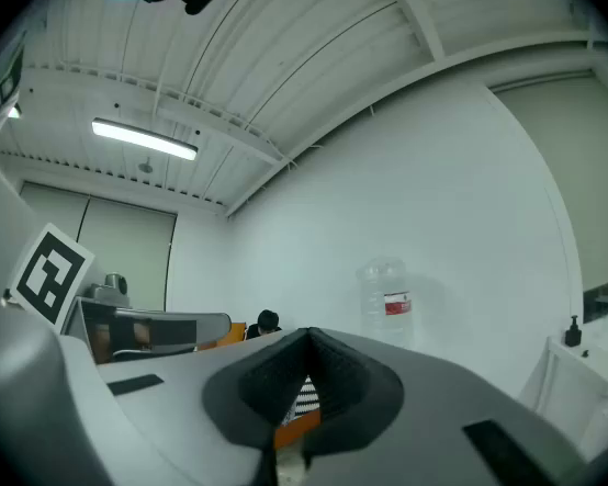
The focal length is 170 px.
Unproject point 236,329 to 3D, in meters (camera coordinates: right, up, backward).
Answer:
(-0.929, -1.175, -2.024)

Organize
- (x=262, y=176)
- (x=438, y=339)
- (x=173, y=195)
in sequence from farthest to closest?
(x=173, y=195)
(x=262, y=176)
(x=438, y=339)

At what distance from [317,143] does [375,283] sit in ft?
5.378

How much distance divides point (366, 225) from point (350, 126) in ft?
3.500

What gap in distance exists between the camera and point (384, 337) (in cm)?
66.1

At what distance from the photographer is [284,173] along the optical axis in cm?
211.5

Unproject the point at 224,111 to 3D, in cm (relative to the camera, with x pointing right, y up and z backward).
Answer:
(-81.9, 134.0, -135.2)

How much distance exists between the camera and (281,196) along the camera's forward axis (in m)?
2.057

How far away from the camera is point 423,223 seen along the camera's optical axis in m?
0.858

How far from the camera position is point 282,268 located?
1.782 metres

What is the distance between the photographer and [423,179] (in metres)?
0.885

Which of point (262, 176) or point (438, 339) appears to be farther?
point (262, 176)

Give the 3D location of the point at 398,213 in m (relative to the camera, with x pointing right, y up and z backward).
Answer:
(0.621, 0.198, -0.983)

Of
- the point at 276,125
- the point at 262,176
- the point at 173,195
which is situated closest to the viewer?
the point at 276,125

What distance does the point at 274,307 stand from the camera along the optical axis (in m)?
1.760

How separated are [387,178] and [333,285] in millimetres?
915

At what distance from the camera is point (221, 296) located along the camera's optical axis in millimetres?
2798

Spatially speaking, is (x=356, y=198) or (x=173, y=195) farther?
(x=173, y=195)

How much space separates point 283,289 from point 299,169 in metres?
1.394

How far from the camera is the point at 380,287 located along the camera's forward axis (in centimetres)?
72.8

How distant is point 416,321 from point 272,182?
7.556 feet

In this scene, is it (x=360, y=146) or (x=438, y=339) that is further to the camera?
(x=360, y=146)

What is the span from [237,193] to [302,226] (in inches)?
72.74
